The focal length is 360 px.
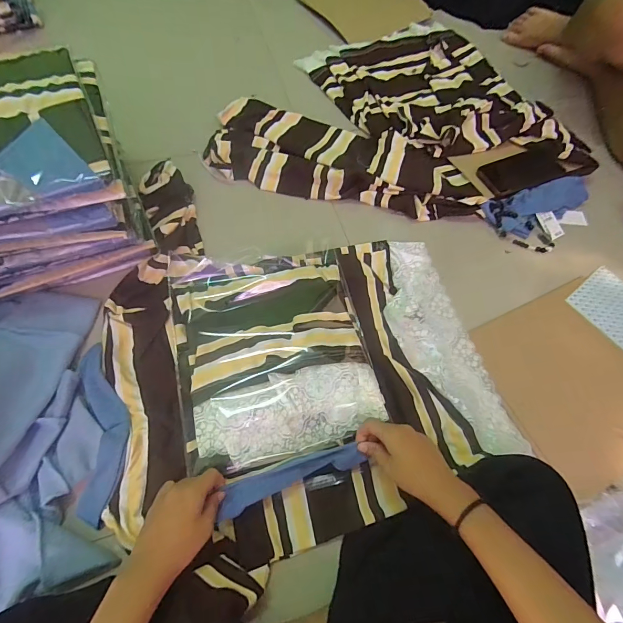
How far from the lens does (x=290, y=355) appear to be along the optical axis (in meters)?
0.502

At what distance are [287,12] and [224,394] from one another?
0.950 m

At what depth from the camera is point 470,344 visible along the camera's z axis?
556mm

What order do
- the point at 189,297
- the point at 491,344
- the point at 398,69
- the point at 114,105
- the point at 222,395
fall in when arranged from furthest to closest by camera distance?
the point at 398,69, the point at 114,105, the point at 491,344, the point at 189,297, the point at 222,395

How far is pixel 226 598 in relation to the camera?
1.145 feet

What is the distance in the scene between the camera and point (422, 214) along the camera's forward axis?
650 millimetres

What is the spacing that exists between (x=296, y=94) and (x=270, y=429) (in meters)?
0.685

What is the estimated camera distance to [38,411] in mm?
461

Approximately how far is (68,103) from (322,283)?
1.338 ft

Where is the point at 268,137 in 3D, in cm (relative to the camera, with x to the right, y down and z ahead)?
(-8.3, -33.6, 70.1)

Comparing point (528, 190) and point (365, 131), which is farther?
point (365, 131)

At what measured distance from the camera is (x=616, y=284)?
2.017 feet

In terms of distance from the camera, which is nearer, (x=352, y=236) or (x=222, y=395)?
(x=222, y=395)

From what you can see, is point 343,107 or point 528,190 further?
point 343,107

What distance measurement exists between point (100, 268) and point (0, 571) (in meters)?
0.383

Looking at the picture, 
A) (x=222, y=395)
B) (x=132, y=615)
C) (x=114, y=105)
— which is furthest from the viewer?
(x=114, y=105)

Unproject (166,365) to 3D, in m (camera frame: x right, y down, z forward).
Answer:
(-0.205, 0.076, 0.512)

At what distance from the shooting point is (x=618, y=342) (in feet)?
1.900

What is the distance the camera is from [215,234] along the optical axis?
24.22 inches

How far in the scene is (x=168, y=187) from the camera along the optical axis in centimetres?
61.2

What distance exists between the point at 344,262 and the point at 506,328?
0.298 m

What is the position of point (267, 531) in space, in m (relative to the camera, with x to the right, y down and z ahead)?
(-0.052, 0.263, 0.435)

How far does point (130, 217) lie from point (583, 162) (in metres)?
0.776
